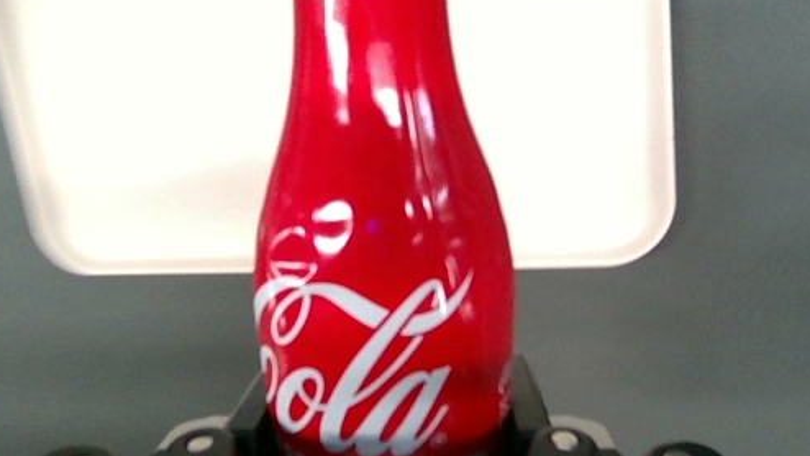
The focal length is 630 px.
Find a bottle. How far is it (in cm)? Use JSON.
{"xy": [384, 302], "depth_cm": 10.0}
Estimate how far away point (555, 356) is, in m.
0.347
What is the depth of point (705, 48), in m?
0.301
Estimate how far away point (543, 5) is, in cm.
31.0
